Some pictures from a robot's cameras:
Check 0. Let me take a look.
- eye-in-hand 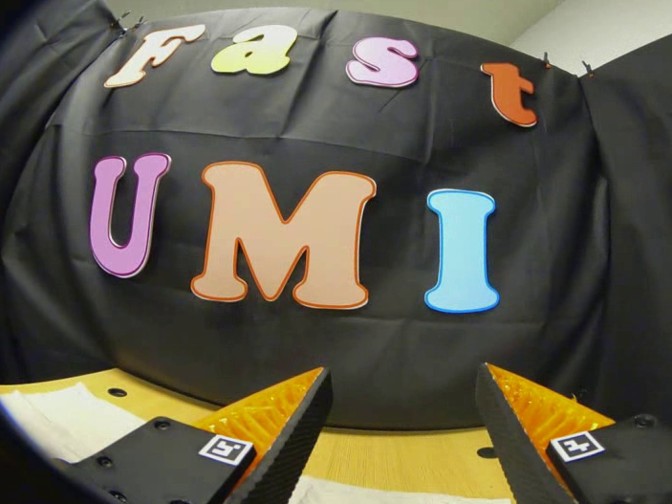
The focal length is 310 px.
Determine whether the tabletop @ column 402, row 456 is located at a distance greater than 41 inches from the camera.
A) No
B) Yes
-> A
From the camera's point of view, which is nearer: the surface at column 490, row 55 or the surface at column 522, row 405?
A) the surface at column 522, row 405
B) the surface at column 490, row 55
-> A
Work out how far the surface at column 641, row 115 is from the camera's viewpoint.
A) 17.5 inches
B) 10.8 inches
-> A
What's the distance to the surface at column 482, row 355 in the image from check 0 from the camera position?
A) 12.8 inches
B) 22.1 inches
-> B
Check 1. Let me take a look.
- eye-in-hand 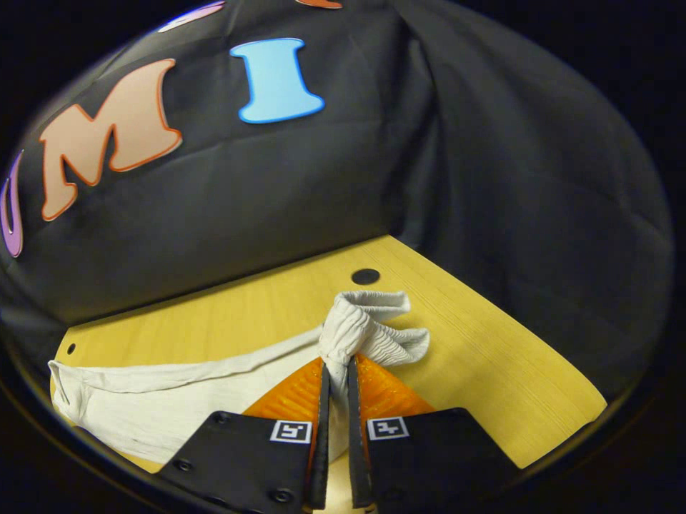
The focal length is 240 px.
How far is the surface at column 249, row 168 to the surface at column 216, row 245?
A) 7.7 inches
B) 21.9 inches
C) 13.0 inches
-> A
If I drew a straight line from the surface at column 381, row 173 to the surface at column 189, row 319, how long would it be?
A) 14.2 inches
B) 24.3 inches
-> B
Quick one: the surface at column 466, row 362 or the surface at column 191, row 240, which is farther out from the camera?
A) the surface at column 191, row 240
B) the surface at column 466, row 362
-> A
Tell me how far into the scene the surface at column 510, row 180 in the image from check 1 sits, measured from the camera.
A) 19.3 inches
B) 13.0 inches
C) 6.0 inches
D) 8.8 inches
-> A
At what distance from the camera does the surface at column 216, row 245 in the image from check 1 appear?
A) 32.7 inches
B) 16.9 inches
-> B
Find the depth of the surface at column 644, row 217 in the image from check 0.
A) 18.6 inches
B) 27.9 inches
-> A
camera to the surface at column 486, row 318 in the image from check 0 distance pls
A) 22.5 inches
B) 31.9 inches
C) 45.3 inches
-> A
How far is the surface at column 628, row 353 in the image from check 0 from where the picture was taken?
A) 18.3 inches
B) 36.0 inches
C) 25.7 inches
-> A
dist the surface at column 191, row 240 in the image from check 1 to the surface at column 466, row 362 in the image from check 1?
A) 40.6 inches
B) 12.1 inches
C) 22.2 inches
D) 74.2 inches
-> C
